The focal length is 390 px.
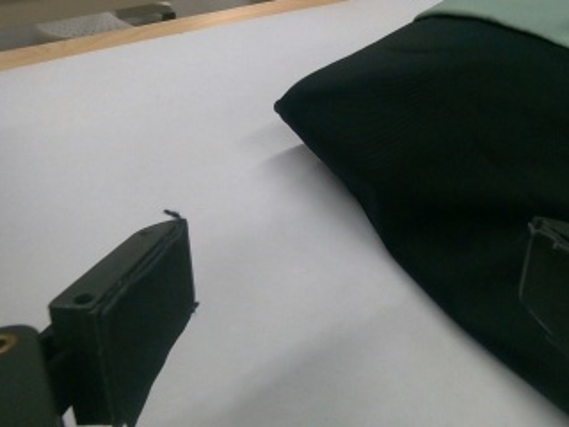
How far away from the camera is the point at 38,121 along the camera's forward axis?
25.4cm

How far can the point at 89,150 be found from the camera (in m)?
0.231

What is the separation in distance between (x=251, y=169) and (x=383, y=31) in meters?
0.219

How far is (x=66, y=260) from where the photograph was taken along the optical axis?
17.6 cm

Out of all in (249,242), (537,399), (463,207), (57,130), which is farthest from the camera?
(57,130)

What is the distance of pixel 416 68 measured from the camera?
0.177 metres

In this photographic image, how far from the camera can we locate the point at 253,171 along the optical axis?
21.2cm

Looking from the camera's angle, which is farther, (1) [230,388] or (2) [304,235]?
(2) [304,235]

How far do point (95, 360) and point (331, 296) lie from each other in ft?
0.345

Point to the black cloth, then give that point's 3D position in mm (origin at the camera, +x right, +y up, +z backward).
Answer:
[488,168], at (86, 19, -156)

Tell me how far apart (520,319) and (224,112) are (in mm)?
203

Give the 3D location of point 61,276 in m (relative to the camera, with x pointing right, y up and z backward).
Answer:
(-0.094, -0.027, -0.170)

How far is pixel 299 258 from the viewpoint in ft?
0.559

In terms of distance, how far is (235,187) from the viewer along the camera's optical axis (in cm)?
20.4

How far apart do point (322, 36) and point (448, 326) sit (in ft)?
0.913

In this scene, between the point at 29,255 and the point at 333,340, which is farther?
the point at 29,255

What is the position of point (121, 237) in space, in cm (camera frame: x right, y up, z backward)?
(-7.4, -1.1, -18.4)

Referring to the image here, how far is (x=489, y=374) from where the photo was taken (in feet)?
0.430
